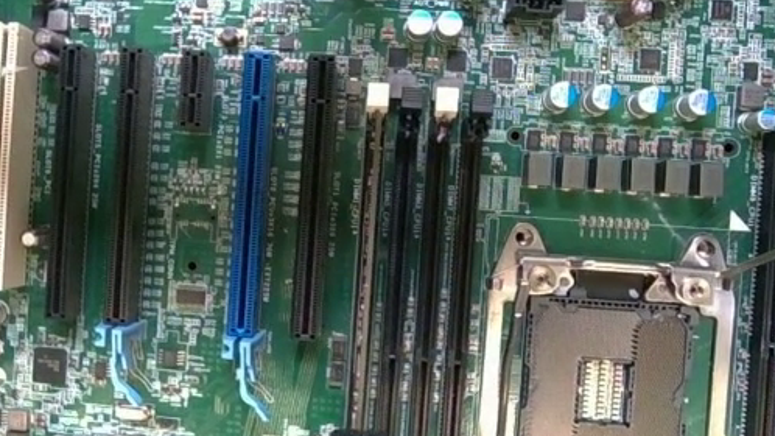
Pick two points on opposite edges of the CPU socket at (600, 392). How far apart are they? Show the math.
Real span ≈ 7.9 cm
Endpoints: (479, 385), (729, 401)
Span in pixels = √((729 − 479)² + (401 − 385)²) = 251 px
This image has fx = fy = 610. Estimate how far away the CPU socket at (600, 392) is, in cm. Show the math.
Depth = focal length × real span ÷ span in pixels = 610 × 7.9 ÷ 251 = 19.2 cm
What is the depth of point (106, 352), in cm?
20.8
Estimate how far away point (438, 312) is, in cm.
19.7
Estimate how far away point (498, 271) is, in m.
0.20
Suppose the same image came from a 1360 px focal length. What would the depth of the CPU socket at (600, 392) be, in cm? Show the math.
Depth = focal length × real span ÷ span in pixels = 1360 × 7.9 ÷ 251 = 42.8 cm
